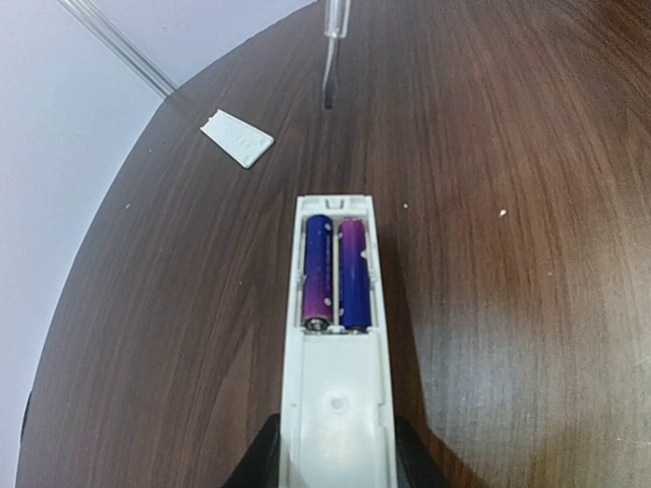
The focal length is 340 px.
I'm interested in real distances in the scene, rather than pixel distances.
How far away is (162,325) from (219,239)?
68mm

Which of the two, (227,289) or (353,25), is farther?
(353,25)

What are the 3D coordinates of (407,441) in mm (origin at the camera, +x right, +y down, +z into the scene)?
(18, 46, 75)

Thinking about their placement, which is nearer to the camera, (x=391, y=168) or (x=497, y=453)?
(x=497, y=453)

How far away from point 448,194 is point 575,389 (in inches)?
3.55

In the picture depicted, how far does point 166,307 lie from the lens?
206mm

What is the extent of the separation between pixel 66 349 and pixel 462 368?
39.3 centimetres

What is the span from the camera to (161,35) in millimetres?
522

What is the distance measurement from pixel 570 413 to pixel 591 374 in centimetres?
1.3

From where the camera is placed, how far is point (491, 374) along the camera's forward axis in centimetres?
9.5

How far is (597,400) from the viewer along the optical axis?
74 mm

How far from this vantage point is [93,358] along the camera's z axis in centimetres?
24.0

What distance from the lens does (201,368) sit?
16.3 centimetres

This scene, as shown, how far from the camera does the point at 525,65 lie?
0.148 metres

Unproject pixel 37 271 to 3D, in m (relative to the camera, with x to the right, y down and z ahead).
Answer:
(-0.446, 0.026, 0.382)

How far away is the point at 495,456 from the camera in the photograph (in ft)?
0.269

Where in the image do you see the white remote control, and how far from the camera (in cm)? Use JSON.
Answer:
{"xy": [336, 391], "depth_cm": 8.4}

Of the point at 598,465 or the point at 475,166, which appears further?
the point at 475,166
